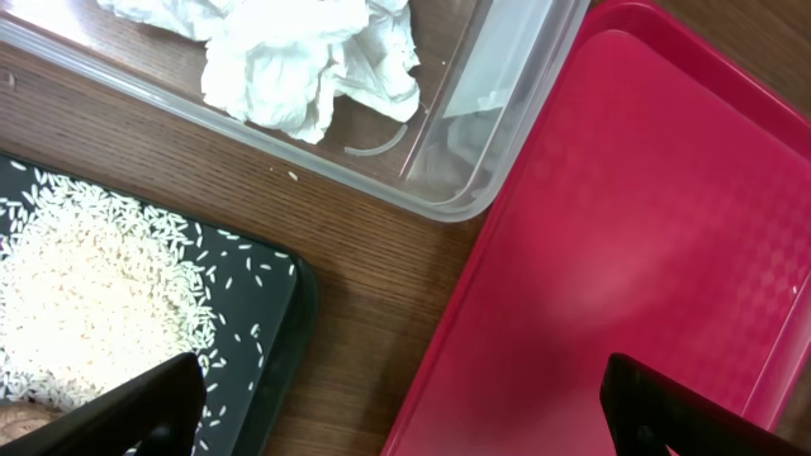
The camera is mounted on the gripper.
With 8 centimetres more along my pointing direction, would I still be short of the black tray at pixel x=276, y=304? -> yes
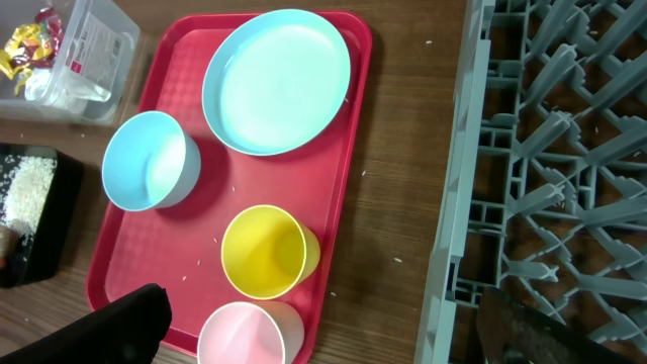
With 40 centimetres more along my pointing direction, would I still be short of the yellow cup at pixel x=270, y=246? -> no
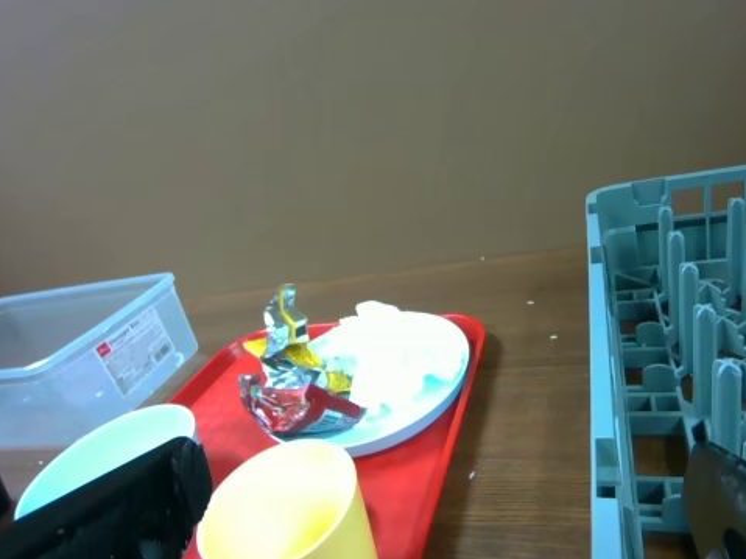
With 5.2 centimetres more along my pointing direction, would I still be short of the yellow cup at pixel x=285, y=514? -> yes
